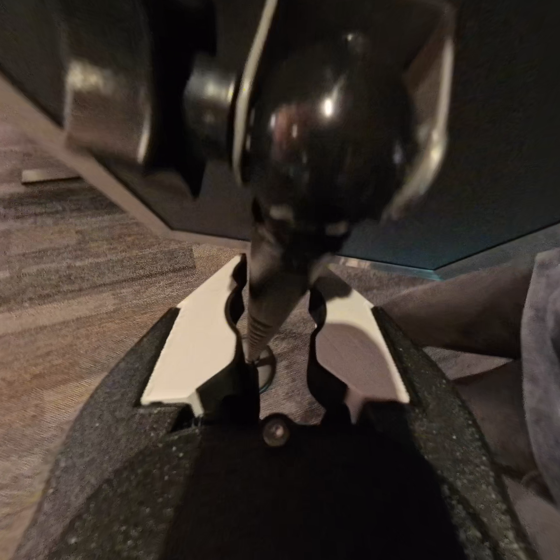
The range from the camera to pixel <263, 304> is 115 mm.
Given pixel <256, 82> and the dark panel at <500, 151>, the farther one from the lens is the dark panel at <500, 151>.
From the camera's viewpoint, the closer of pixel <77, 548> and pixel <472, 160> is pixel <77, 548>.
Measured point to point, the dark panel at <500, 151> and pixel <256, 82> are 73 mm apart.
